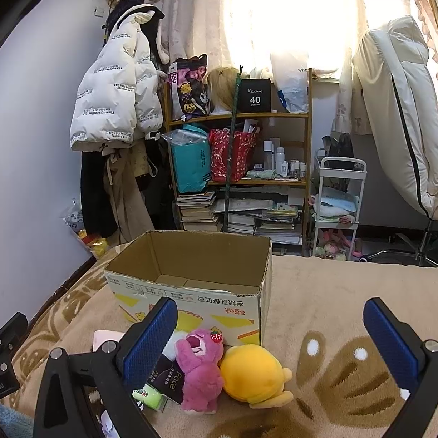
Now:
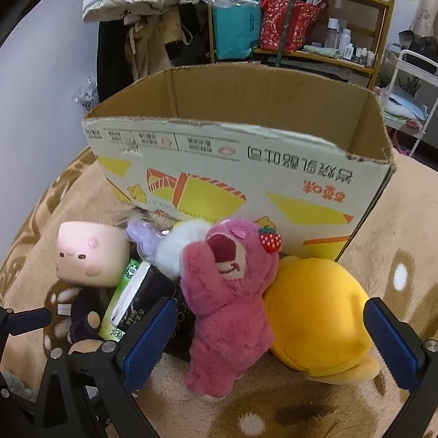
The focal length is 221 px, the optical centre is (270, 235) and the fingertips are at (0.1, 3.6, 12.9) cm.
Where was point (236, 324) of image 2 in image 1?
[203, 373]
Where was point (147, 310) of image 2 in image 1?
[158, 374]
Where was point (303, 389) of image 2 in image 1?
[254, 418]
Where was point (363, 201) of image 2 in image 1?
[253, 312]
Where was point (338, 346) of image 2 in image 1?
[258, 383]
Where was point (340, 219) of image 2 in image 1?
[248, 322]
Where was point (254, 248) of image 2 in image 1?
[208, 340]
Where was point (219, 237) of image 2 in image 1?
[191, 337]
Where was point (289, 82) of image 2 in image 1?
[222, 239]
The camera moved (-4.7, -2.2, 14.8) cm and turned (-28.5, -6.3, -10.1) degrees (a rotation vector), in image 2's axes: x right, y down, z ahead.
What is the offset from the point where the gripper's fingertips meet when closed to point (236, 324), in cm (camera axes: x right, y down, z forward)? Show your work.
Same point in image 1: (203, 373)
Lens distortion: too large to triangulate
Estimated depth ≈ 10.9 cm
Right of the camera ≈ -1.8 cm
Down from the camera ≈ 4.7 cm
From the fingertips = (right, down, depth) - fingertips = (-1.8, 4.7, 10.9) - (0.1, 3.6, 12.9) = (-1.9, 1.1, -2.0) cm
Would closing now pinch that exact spot? yes
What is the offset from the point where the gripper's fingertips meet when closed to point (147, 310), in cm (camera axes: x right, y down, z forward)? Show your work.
Same point in image 1: (158, 374)
Lens distortion: too large to triangulate
Estimated depth ≈ 11.0 cm
Right of the camera ≈ -7.2 cm
Down from the camera ≈ 4.4 cm
From the fingertips = (right, down, depth) - fingertips = (-7.2, 4.4, 11.0) - (0.1, 3.6, 12.9) = (-7.3, 0.8, -1.9) cm
Would closing now pinch that exact spot? no
